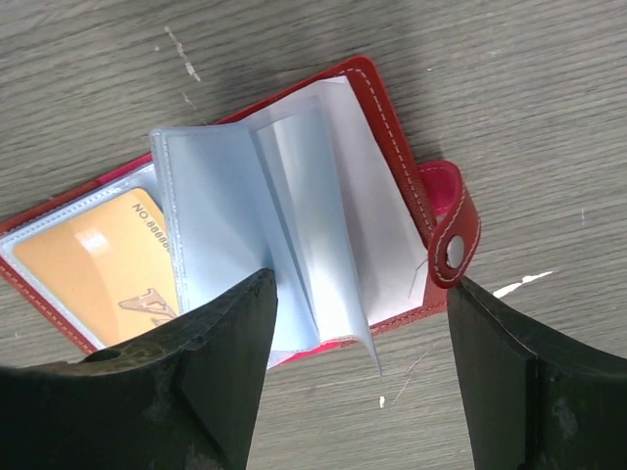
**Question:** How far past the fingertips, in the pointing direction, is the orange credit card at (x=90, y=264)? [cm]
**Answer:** Close to 0.5 centimeters.

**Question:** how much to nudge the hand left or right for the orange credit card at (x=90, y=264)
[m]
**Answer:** Should be 0.097 meters to the left.

